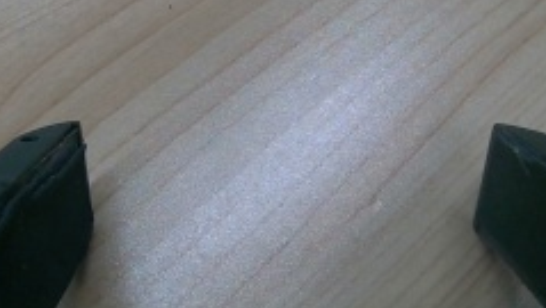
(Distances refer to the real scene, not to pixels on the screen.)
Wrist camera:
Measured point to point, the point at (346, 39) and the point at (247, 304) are 6.9 cm apart.
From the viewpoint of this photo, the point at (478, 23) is 13.0 cm away.
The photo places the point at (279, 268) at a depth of 10.0 cm.
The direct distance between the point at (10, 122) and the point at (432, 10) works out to 10.8 cm.
